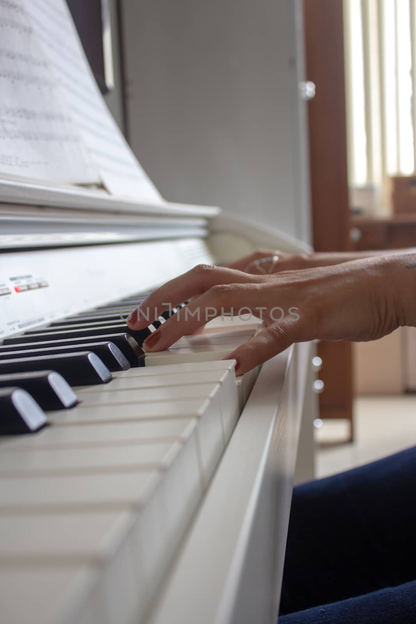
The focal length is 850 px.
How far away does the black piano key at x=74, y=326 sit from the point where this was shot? about 50.6 cm
